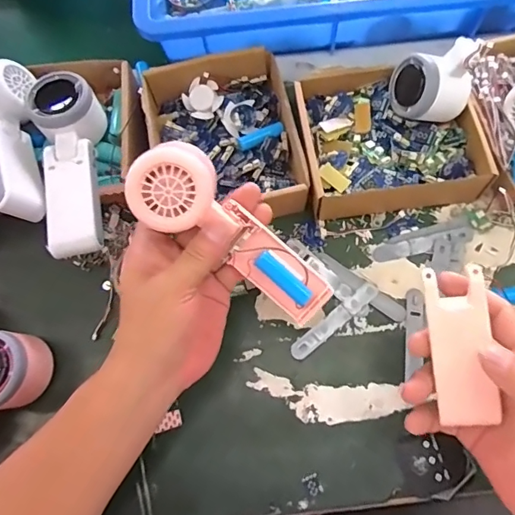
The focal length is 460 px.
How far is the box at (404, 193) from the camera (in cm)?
45.6
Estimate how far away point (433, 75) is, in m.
0.41
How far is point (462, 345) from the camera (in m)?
0.30
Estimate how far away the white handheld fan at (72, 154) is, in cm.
41.4
